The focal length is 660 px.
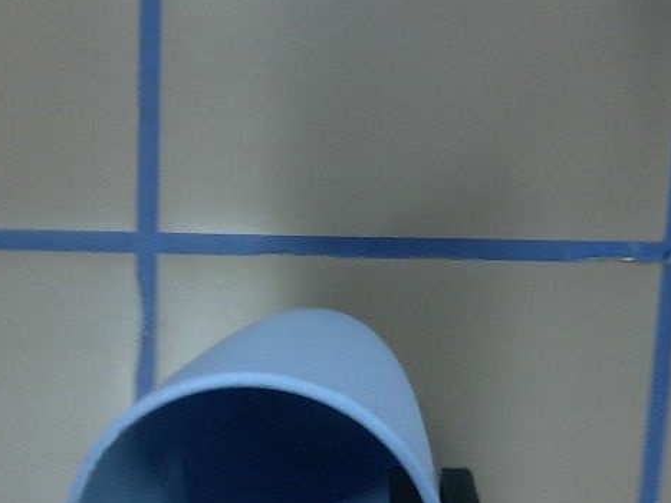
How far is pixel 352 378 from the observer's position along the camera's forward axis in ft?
0.484

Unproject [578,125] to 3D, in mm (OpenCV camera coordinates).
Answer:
(110, -57, 296)

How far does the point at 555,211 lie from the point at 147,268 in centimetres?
18.9

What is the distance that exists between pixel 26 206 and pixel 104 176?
1.52 inches

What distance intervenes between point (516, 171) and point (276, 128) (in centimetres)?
11.1

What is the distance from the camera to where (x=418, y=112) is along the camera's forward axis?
0.987ft

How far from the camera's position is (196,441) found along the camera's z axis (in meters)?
0.184

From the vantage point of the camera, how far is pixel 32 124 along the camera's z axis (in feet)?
1.029

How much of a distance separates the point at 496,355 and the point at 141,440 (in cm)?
18.8

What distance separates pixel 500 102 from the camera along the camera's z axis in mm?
298

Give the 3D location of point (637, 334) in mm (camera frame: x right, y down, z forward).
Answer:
(139, 38, 298)

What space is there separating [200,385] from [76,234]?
0.205 m

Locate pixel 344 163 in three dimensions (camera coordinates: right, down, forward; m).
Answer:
(0.004, -0.040, 0.305)

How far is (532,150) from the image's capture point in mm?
298

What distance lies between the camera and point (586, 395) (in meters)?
0.301

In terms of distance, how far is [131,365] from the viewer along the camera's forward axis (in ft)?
1.036

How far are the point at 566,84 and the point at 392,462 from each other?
0.613 ft

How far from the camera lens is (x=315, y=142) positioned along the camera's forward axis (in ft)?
1.002
